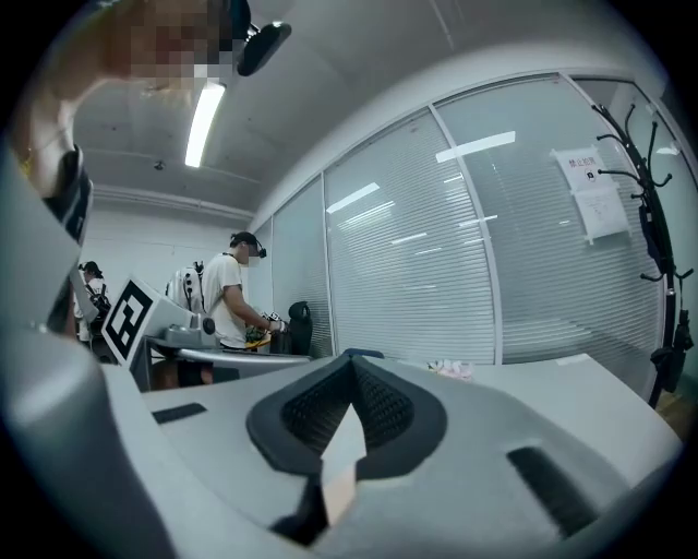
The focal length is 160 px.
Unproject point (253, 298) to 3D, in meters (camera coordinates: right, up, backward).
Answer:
(-1.589, -0.430, -2.427)

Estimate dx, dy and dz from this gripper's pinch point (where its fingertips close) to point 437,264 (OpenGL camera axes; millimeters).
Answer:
(465, 93, -686)

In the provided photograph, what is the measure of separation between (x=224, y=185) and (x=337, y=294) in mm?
3152

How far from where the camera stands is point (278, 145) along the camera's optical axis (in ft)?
6.896

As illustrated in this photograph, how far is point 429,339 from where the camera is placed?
78.9 cm

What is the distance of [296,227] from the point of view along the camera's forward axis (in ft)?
5.487

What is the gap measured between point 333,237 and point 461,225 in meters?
0.916

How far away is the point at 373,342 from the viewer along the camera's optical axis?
39.56 inches

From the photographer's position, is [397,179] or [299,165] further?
[299,165]

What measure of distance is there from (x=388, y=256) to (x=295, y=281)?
1.037 metres

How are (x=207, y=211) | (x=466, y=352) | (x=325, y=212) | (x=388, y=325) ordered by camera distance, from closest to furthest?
(x=466, y=352)
(x=388, y=325)
(x=325, y=212)
(x=207, y=211)

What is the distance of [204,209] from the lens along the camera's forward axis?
200.1 centimetres

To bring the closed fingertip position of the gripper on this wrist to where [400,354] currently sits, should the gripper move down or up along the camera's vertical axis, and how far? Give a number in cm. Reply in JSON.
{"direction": "down", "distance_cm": 43.0}

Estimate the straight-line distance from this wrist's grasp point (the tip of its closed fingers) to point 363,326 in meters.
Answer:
1.013

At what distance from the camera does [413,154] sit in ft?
2.875

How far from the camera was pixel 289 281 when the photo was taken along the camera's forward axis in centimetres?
168.2

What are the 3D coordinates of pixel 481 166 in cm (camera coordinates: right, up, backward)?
(68.4, 55.3, -62.2)

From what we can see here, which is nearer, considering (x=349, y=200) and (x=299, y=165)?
(x=349, y=200)

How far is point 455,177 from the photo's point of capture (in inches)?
28.50

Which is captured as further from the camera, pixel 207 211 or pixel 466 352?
pixel 207 211

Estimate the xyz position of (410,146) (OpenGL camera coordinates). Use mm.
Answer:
(400, 834, -889)

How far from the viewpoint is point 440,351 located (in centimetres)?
74.3

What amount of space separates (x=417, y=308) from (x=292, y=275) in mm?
1260

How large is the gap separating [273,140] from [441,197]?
8.746 feet

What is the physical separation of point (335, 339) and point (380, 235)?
833 mm

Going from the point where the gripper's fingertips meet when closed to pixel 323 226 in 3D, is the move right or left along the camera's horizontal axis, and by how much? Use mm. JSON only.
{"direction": "left", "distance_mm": 227}

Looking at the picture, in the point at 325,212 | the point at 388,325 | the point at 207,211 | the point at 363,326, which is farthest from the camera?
the point at 207,211
